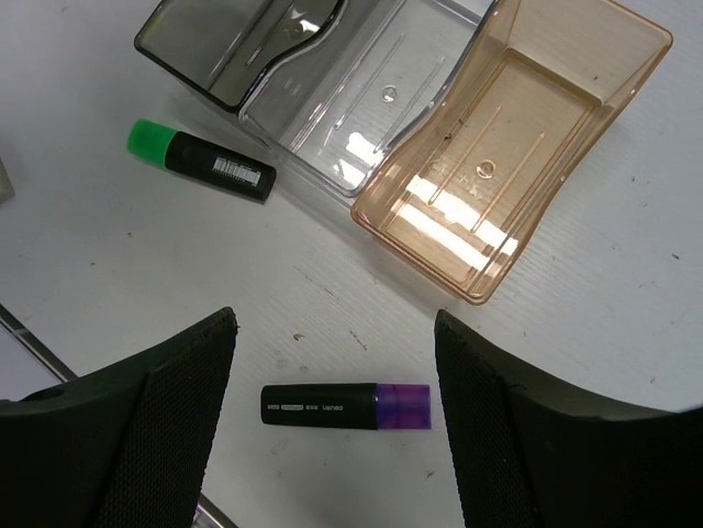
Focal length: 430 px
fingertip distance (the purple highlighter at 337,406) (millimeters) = 127
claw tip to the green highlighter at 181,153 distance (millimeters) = 198
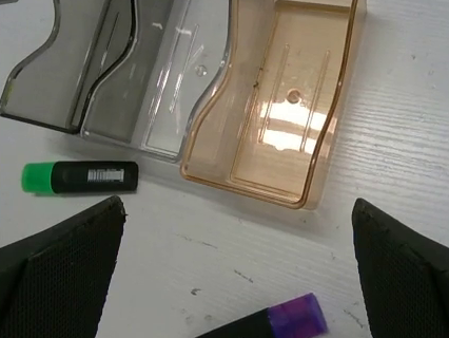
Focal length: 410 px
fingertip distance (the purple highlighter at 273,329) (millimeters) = 150
